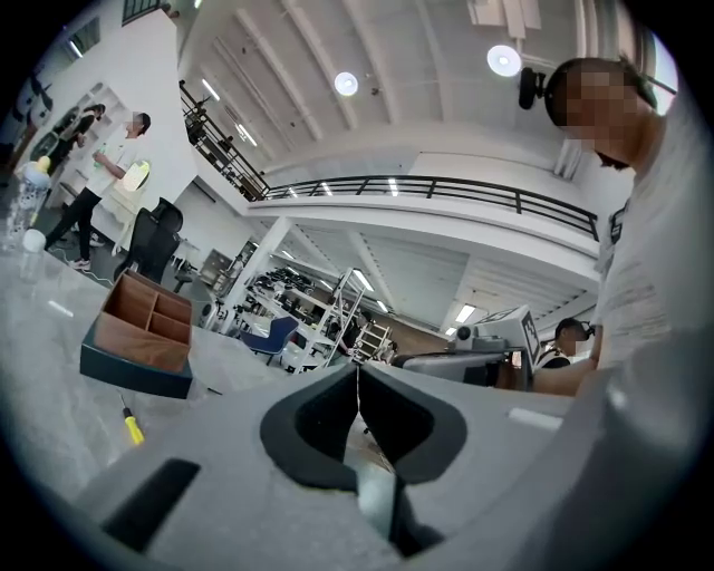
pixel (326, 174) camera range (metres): 4.4
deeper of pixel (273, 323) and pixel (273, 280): pixel (273, 280)
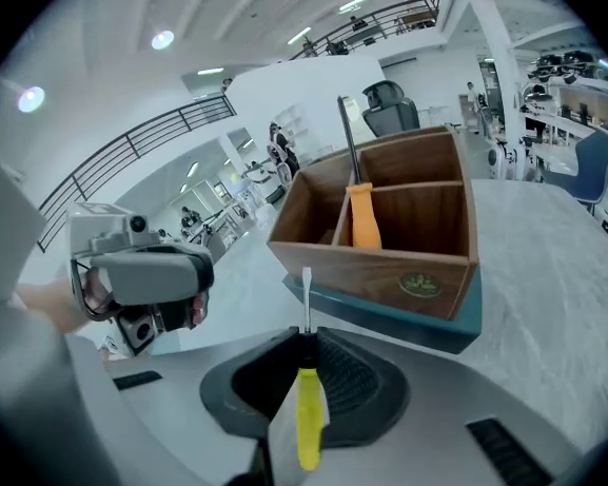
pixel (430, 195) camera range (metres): 0.1
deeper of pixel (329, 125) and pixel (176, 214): pixel (176, 214)
